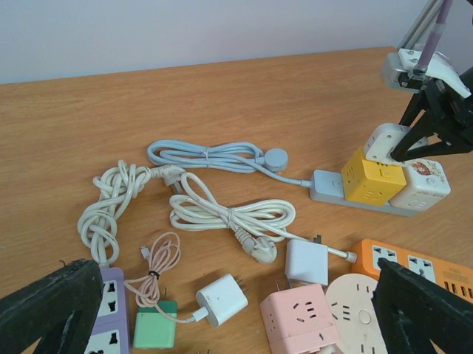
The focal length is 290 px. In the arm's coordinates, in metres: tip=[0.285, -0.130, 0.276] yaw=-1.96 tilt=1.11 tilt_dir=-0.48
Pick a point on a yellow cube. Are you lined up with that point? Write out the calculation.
Yellow cube: pixel (372, 182)
Where the gripper would land, going straight down: below the picture
Error right in the picture ≈ 0.212 m
Error up in the picture ≈ 0.194 m
Picture right, in the arm's axes = (cos(yaw), sin(yaw)) = (cos(-1.96), sin(-1.96)) = (-0.379, -0.925)
Picture up, in the arm's axes = (-sin(yaw), cos(yaw)) = (0.925, -0.379)
Move = error right × picture right + error up × picture up = 0.212 × (-0.379, -0.925) + 0.194 × (0.925, -0.379) = (0.099, -0.270) m
Goal = tip + move = (0.285, -0.130) + (0.099, -0.270) = (0.384, -0.400) m
Distance to move = √(0.099² + (-0.270)²) = 0.288 m
Lined up (within 0.02 m)? 0.288 ≥ 0.02, so no
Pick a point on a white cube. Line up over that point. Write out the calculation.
White cube: pixel (427, 187)
Where the gripper would land, going straight down: below the picture
Error right in the picture ≈ 0.288 m
Error up in the picture ≈ 0.191 m
Picture right, in the arm's axes = (cos(yaw), sin(yaw)) = (cos(-1.96), sin(-1.96)) = (-0.379, -0.925)
Picture up, in the arm's axes = (-sin(yaw), cos(yaw)) = (0.925, -0.379)
Move = error right × picture right + error up × picture up = 0.288 × (-0.379, -0.925) + 0.191 × (0.925, -0.379) = (0.068, -0.339) m
Goal = tip + move = (0.285, -0.130) + (0.068, -0.339) = (0.353, -0.469) m
Distance to move = √(0.068² + (-0.339)²) = 0.346 m
Lined up already (within 0.02 m)? 0.346 ≥ 0.02, so no
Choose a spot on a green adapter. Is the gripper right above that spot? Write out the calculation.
Green adapter: pixel (155, 331)
Where the gripper would land, going straight down: below the picture
Error right in the picture ≈ -0.042 m
Error up in the picture ≈ 0.018 m
Picture right, in the arm's axes = (cos(yaw), sin(yaw)) = (cos(-1.96), sin(-1.96)) = (-0.379, -0.925)
Picture up, in the arm's axes = (-sin(yaw), cos(yaw)) = (0.925, -0.379)
Move = error right × picture right + error up × picture up = -0.042 × (-0.379, -0.925) + 0.018 × (0.925, -0.379) = (0.033, 0.032) m
Goal = tip + move = (0.285, -0.130) + (0.033, 0.032) = (0.318, -0.098) m
Distance to move = √(0.033² + 0.032²) = 0.046 m
Lined up (within 0.02 m)? 0.046 ≥ 0.02, so no
